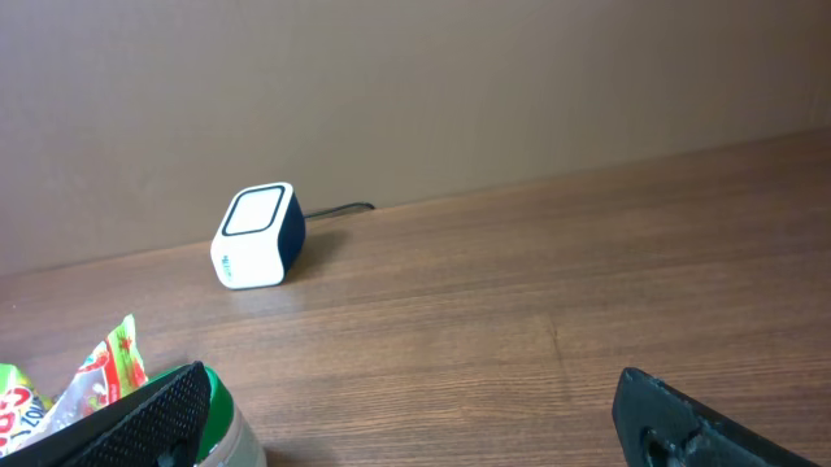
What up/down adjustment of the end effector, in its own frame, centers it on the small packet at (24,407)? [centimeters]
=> Down by 18.9 cm.
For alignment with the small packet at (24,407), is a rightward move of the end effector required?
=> Nope.
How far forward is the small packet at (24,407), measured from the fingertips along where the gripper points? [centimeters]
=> 16.6 cm.
